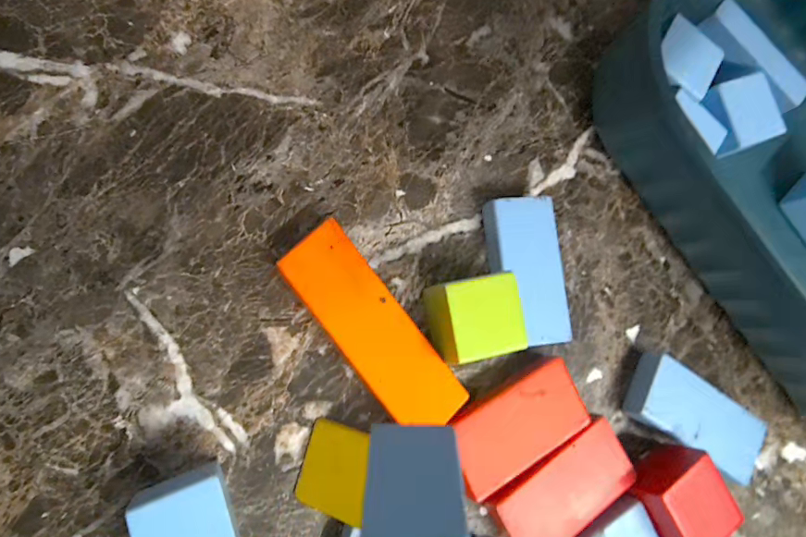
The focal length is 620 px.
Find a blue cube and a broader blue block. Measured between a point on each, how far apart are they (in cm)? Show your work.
Blue cube: at (677, 402), depth ≈ 27.2 cm
Broader blue block: at (517, 221), depth ≈ 26.8 cm
Gap across the image ≈ 10.3 cm
Depth gap = 27.2 - 26.8 = 0.4 cm
Straight-line distance = √(gap across the image² + depth gap²) = √(10.3² + 0.4²) = 10.3 cm
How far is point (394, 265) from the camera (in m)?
0.266
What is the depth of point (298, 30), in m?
0.275
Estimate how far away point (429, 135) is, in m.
0.282
